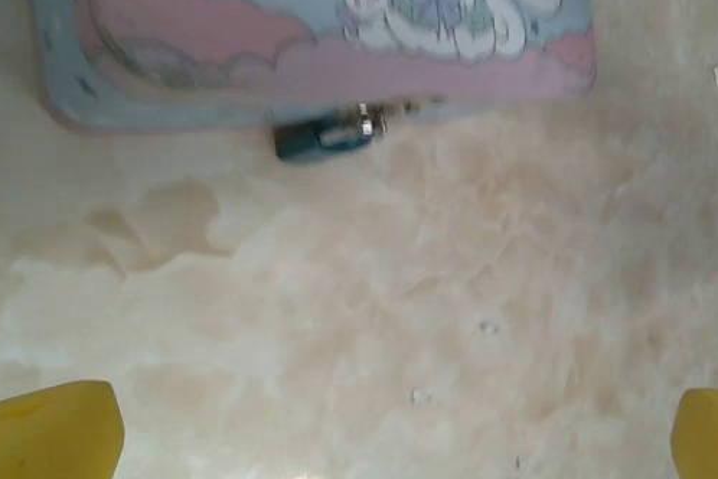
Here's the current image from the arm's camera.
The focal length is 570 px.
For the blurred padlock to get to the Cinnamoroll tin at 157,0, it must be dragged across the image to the left.
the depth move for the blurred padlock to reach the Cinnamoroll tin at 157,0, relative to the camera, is closer
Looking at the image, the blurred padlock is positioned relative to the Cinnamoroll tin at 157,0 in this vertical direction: down.
